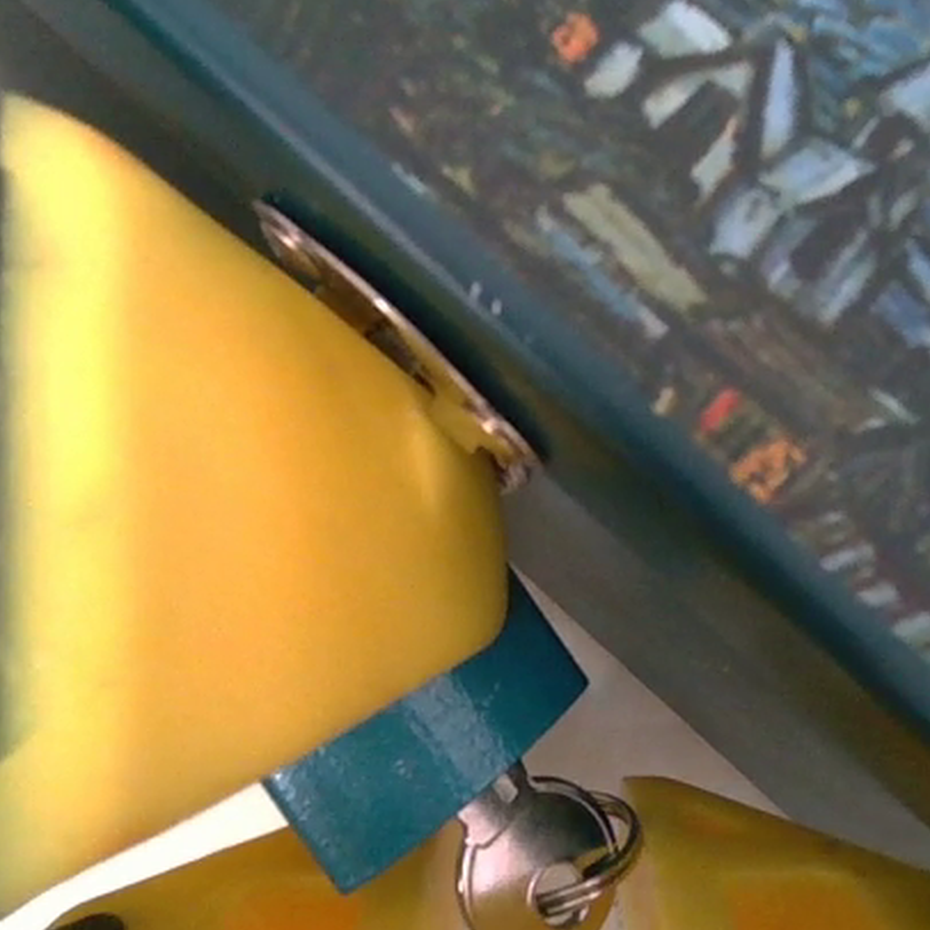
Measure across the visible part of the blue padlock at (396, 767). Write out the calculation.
Real span ≈ 2.3 cm
Endpoints: (306, 843), (556, 635)
Apparent span = √((556 - 306)² + (843 - 635)²) = 325 px
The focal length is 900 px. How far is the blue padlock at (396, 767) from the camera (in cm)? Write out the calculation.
Distance from the camera = focal length × real span / apparent span = 900 × 2.3 / 325 = 6.4 cm
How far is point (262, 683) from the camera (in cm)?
4.2
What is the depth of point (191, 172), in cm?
6.3
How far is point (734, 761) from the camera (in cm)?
11.3
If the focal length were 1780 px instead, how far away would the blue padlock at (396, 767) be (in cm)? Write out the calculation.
Distance from the camera = focal length × real span / apparent span = 1780 × 2.3 / 325 = 12.6 cm
